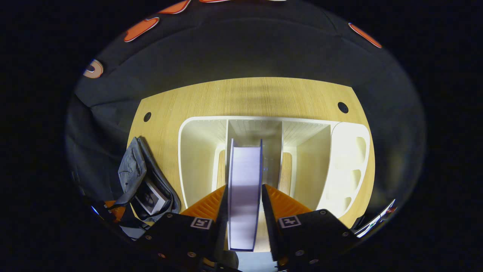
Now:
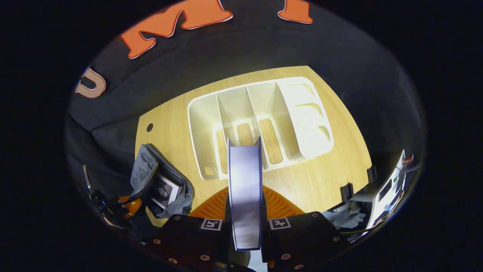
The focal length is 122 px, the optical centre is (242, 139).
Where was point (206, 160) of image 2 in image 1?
[198, 193]
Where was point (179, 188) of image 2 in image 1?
[165, 201]
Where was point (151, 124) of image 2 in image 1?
[149, 113]
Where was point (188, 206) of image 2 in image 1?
hidden
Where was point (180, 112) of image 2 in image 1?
[182, 108]
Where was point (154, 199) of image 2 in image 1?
[140, 201]
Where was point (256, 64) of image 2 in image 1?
[296, 69]
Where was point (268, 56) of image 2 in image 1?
[316, 64]
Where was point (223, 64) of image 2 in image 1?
[252, 58]
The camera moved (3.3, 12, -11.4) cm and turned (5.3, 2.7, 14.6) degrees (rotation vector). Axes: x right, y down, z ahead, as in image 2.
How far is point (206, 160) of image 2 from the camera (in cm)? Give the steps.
In image 1: (198, 193)
Lens distortion: too large to triangulate
Depth ≈ 34.4 cm
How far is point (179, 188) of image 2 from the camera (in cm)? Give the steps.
In image 1: (165, 201)
Lens distortion: too large to triangulate
Depth ≈ 37.5 cm
